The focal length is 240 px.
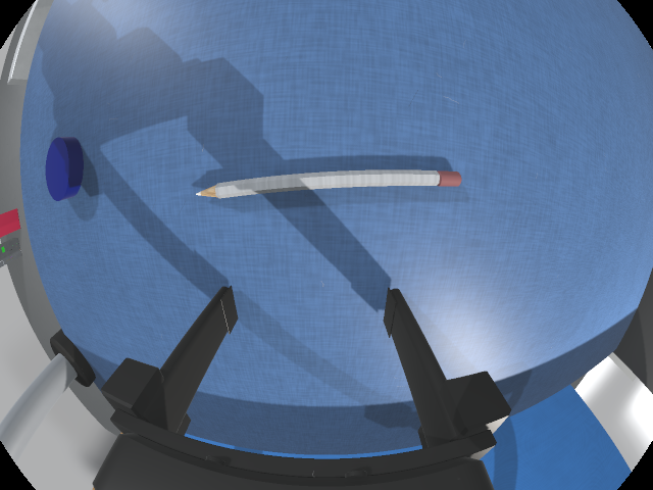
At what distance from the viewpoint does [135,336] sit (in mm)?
147

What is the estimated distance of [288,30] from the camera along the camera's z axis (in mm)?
84

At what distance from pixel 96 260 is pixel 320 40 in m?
0.215

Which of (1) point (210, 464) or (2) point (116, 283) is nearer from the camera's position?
(1) point (210, 464)

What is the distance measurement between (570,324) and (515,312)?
135mm

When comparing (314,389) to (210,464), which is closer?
(210,464)

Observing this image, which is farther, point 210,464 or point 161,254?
point 161,254

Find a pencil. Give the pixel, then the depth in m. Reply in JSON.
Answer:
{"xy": [333, 182], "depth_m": 0.104}

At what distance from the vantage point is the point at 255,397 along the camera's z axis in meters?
0.165

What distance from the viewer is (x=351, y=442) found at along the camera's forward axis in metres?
0.198

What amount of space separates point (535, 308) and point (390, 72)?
0.688 feet

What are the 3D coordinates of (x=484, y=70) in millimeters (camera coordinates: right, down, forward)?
(90, -100, 88)

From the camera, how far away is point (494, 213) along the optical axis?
0.116 metres

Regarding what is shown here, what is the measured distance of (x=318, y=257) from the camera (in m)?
0.124

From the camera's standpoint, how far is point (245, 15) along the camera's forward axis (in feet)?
0.257

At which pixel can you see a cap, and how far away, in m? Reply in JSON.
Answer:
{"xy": [72, 170], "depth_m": 0.090}

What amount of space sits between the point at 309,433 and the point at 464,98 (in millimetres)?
300

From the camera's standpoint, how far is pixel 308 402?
16.7 centimetres

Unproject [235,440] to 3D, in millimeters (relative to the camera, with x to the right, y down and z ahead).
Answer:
(-110, 236, 202)
